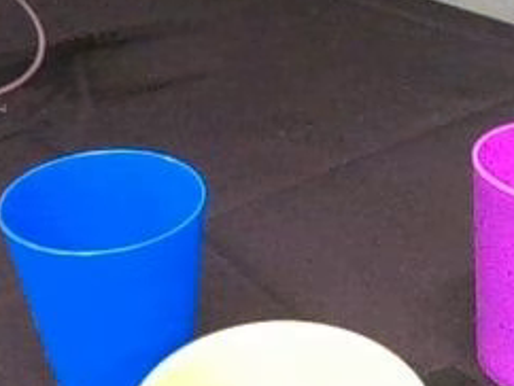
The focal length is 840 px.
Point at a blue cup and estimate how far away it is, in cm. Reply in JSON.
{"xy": [100, 225], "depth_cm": 29.2}
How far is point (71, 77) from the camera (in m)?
0.561
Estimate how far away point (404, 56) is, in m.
0.560
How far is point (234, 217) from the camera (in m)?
0.398
